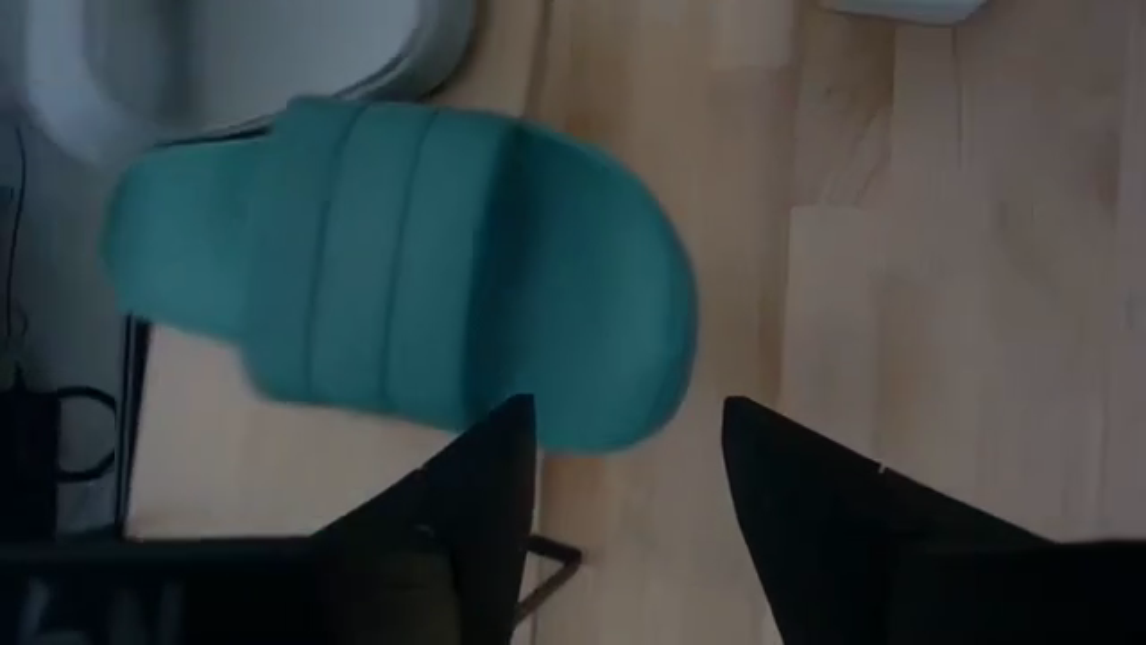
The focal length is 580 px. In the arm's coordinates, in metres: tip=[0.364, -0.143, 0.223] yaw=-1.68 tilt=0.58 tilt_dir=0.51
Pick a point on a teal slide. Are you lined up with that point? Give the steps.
Teal slide: at (427, 257)
Spot straight below the gripper: (685, 418)
Gap right in the picture ≈ -0.067 m
Gap up in the picture ≈ 0.045 m
Picture right, in the arm's axes = (cos(yaw), sin(yaw)) = (cos(-1.68), sin(-1.68)) = (-0.109, -0.994)
Picture up, in the arm's axes = (-sin(yaw), cos(yaw)) = (0.994, -0.109)
Move = gap right × picture right + gap up × picture up = -0.067 × (-0.109, -0.994) + 0.045 × (0.994, -0.109) = (0.052, 0.062) m
New position = tip + move = (0.364, -0.143) + (0.052, 0.062) = (0.416, -0.081) m
Length of the move = √(0.052² + 0.062²) = 0.081 m
Lined up (within 0.02 m)? 0.081 ≥ 0.02, so no
